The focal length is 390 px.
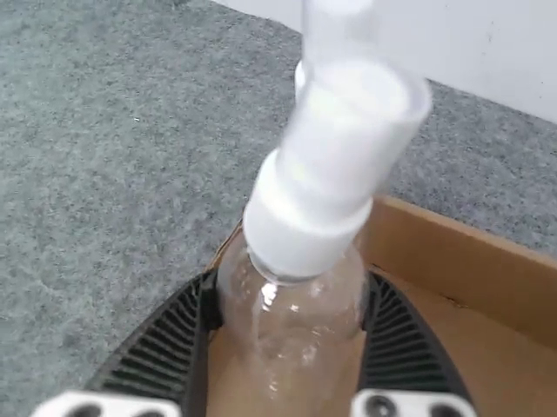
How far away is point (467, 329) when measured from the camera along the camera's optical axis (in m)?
0.198

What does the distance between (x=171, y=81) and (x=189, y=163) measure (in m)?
0.105

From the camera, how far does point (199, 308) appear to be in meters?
0.106

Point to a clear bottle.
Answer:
(287, 322)

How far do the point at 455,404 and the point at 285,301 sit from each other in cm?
4.3

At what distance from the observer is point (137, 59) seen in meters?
0.360

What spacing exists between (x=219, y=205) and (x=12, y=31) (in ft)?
1.041

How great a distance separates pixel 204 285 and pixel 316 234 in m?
0.056

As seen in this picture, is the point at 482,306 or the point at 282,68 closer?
the point at 482,306

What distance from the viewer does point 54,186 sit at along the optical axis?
10.41 inches

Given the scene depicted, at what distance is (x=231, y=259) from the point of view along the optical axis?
4.39 inches

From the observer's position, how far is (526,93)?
0.286m

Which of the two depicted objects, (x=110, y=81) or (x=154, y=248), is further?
(x=110, y=81)

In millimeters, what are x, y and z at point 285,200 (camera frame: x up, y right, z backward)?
(2, 0, -68)

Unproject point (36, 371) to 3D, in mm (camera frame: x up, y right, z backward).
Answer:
(-78, -120, -188)

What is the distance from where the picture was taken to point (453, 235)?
172mm

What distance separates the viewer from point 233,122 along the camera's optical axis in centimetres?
30.8

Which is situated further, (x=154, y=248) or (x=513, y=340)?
(x=154, y=248)
